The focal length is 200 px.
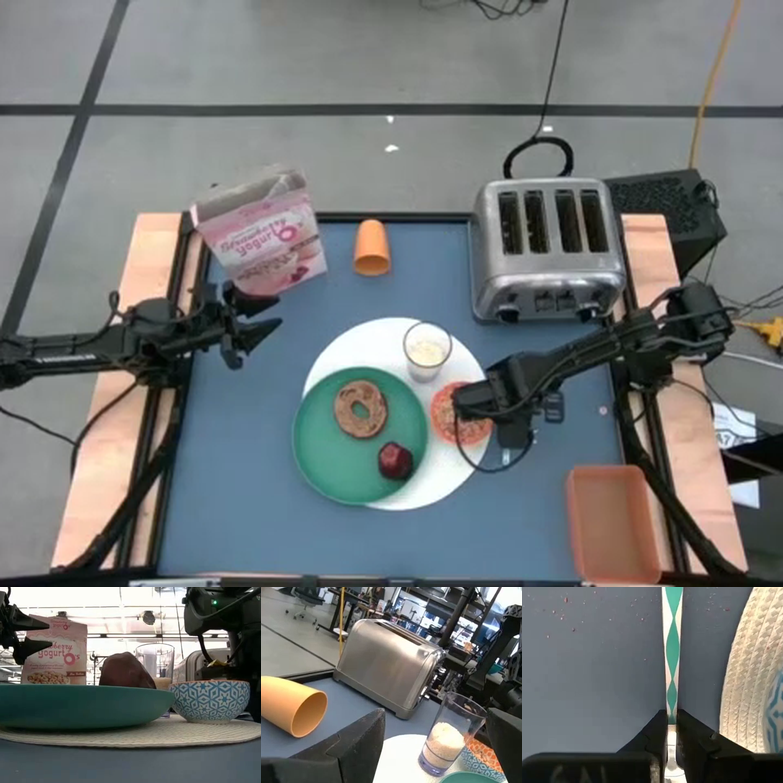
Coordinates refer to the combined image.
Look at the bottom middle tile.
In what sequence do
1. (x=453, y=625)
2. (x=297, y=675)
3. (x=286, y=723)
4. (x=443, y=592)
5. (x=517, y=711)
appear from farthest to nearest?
1. (x=443, y=592)
2. (x=453, y=625)
3. (x=297, y=675)
4. (x=517, y=711)
5. (x=286, y=723)

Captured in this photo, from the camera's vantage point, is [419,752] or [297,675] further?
[297,675]

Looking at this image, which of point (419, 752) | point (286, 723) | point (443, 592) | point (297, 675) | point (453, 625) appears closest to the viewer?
point (286, 723)

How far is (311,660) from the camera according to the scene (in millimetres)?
3075

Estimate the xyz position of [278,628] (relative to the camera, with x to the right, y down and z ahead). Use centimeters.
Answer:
(-193.6, -97.8, 368.2)

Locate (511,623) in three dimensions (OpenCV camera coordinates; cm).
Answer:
(34.3, -17.6, 52.4)

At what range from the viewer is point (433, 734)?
36.1 centimetres

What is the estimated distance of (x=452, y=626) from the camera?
1.18 meters

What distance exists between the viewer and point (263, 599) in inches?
189.75

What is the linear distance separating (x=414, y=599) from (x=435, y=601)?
1.593ft

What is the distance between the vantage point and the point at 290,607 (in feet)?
16.71

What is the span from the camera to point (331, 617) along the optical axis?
502.8 cm

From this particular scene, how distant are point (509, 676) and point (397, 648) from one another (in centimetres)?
27.2

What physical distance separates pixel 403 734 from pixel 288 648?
3.15 metres

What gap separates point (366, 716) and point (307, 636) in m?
4.19

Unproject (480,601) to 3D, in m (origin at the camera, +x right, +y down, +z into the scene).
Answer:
(0.586, -0.546, 1.225)

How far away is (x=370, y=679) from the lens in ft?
1.76

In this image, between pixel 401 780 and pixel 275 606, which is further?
pixel 275 606

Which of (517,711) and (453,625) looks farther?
(453,625)

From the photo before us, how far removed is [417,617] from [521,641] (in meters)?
4.41

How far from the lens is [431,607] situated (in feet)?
14.69

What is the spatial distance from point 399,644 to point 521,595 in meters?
4.68

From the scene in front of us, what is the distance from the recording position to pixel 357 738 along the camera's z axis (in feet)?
0.24
